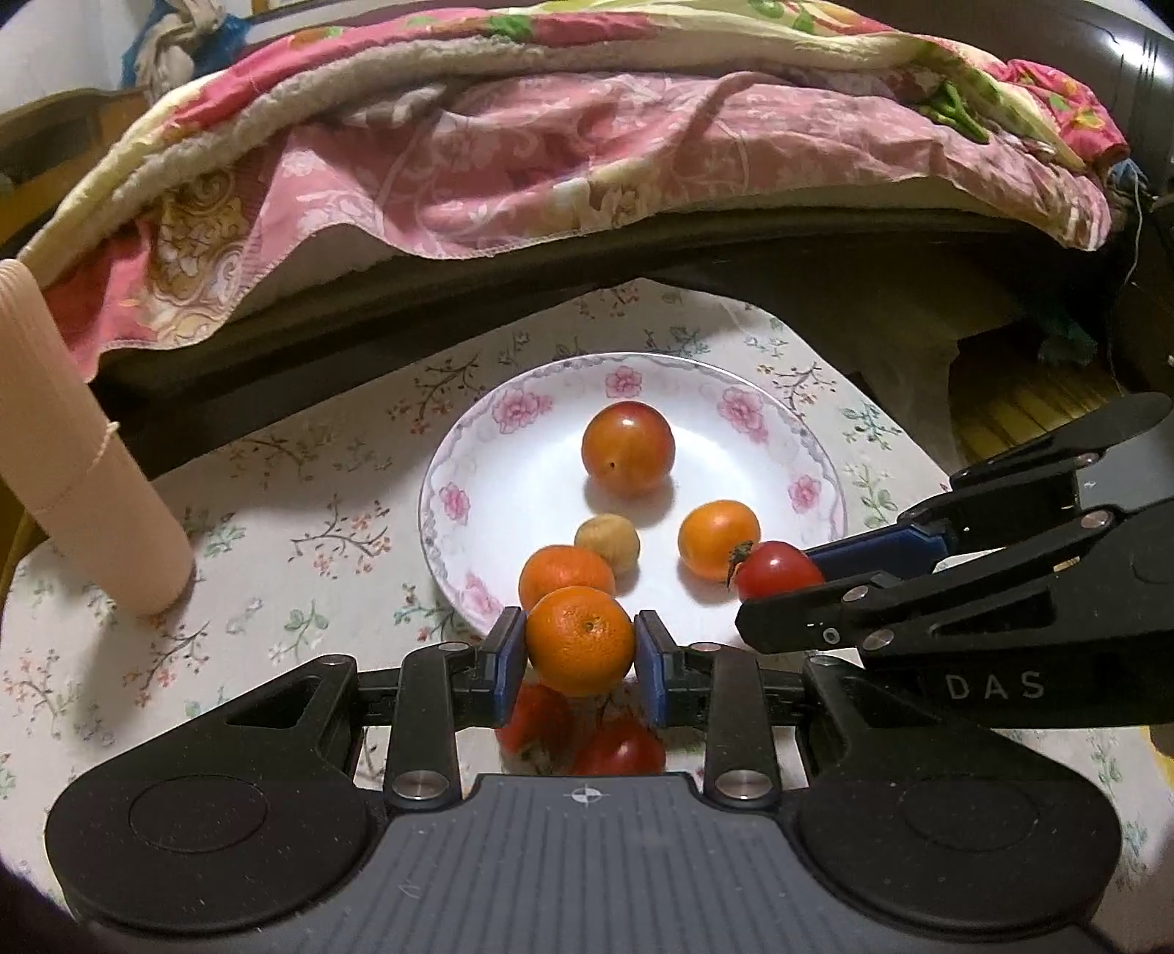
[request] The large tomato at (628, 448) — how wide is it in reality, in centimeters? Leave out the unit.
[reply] 4.2
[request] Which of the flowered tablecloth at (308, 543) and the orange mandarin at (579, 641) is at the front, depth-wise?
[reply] orange mandarin
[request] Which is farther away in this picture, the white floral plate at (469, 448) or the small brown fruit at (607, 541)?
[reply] white floral plate
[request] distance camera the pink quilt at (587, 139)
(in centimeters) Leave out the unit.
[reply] 26.5
